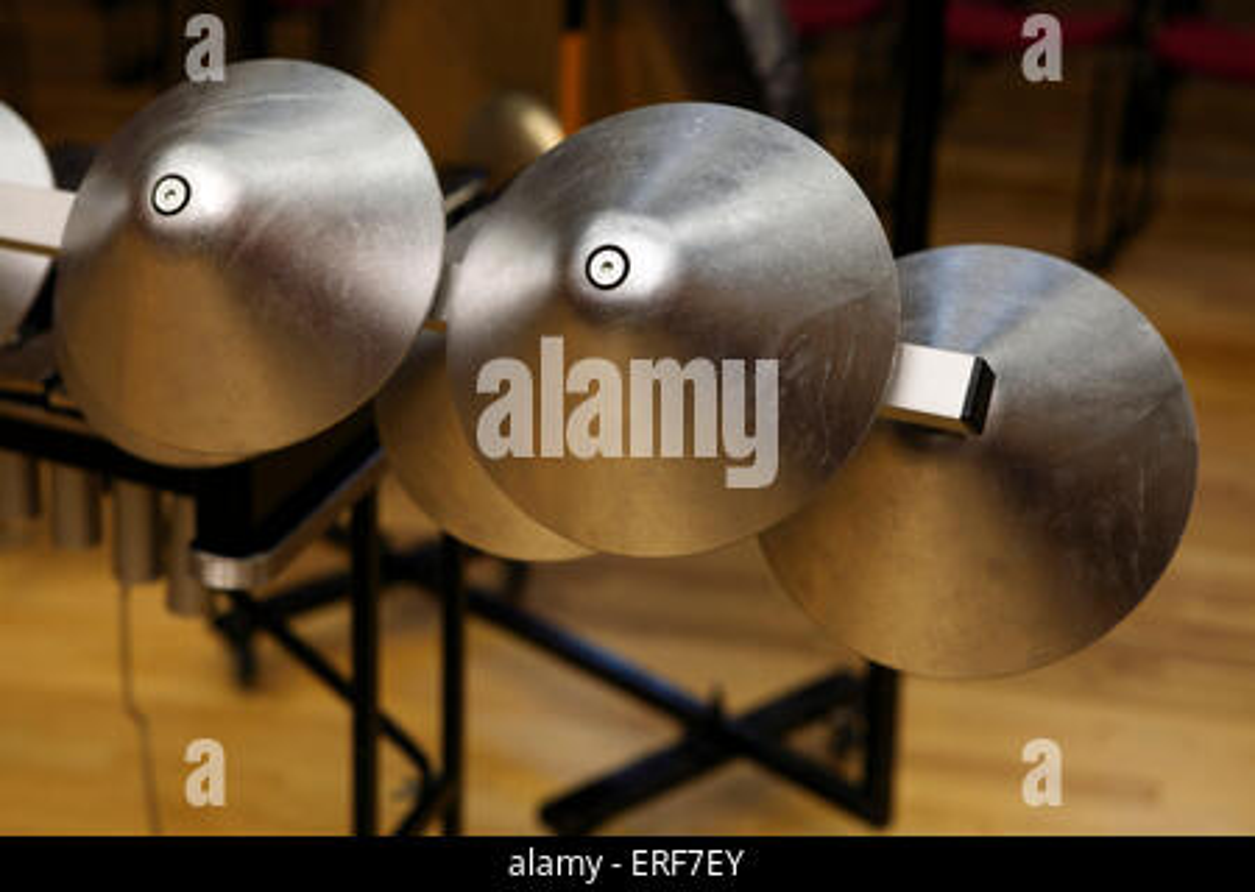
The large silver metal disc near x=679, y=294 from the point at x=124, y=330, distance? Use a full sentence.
The large silver metal disc near x=679, y=294 and the point at x=124, y=330 are 1.0 feet apart.
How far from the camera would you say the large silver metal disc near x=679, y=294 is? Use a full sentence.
The distance between the lens and the large silver metal disc near x=679, y=294 is 4.3 feet.
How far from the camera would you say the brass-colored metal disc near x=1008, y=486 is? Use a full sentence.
The depth of the brass-colored metal disc near x=1008, y=486 is 4.6 feet.
